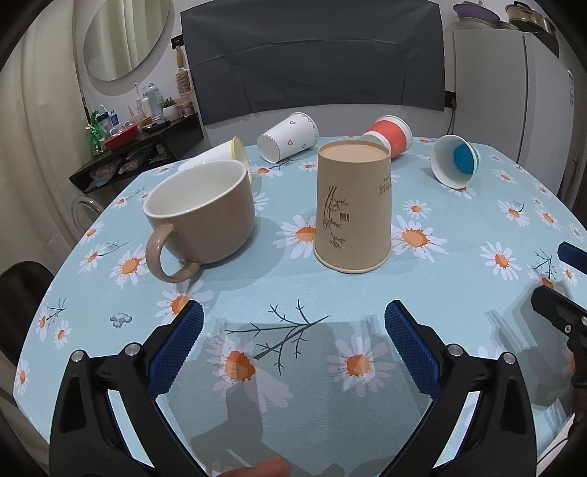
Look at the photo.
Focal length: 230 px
**Pick the nearer of the spot at (x=282, y=130) and the brown paper cup at (x=353, y=206).**
brown paper cup at (x=353, y=206)

**Pick the nearer of the beige mug at (x=200, y=217) and the black shelf at (x=139, y=154).**
beige mug

**Pick the nearer of the spot at (x=420, y=212) and the spot at (x=318, y=331).**
spot at (x=318, y=331)

**Pick the nearer of the spot at (x=245, y=135) and the spot at (x=135, y=230).**
spot at (x=135, y=230)

**Pick the nearer of the spot at (x=189, y=240) and the spot at (x=362, y=50).**
spot at (x=189, y=240)

